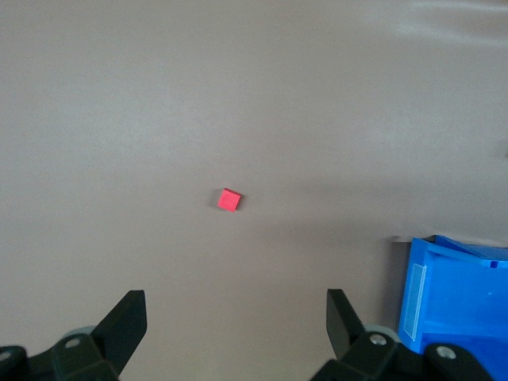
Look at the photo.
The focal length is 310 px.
<question>Give the horizontal offset in the image from the fingertips to the red cube at (230, 198).</question>
<answer>0.040 m left.</answer>
<question>find the forward offset of the red cube at (230, 198) from the fingertips along the approach axis</question>
<answer>0.440 m.</answer>
<question>you need to point at the red cube at (230, 198) - up or down in your camera picture?</question>
<answer>Up.</answer>
